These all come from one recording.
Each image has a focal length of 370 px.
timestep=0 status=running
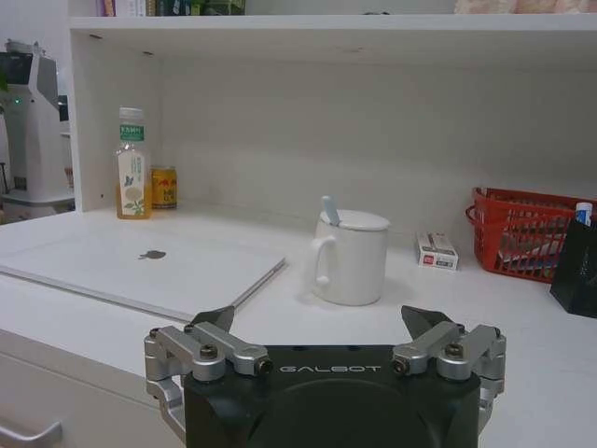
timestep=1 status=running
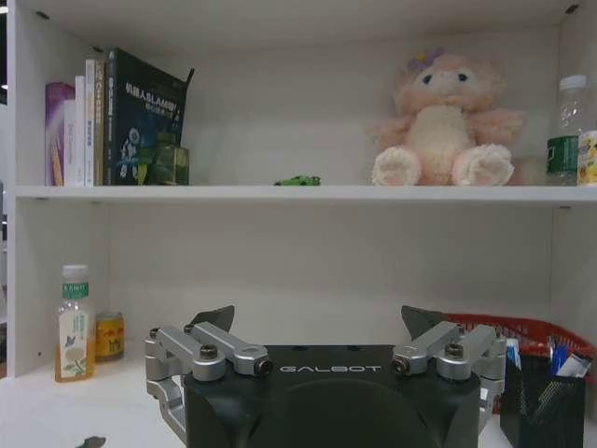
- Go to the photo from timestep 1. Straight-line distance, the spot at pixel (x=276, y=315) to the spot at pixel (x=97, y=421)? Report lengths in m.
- 0.387 meters
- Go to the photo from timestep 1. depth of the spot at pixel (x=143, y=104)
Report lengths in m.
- 0.726 meters
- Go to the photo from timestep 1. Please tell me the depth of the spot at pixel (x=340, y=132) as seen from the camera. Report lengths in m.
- 0.768 meters
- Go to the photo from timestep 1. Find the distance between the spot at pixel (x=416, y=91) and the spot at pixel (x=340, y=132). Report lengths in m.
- 0.179 meters
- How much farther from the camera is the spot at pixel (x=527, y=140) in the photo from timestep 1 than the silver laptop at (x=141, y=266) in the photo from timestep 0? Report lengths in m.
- 0.242 meters
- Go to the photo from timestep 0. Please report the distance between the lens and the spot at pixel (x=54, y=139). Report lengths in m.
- 2.674 meters
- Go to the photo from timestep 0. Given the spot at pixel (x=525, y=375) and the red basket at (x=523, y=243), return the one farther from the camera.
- the red basket at (x=523, y=243)
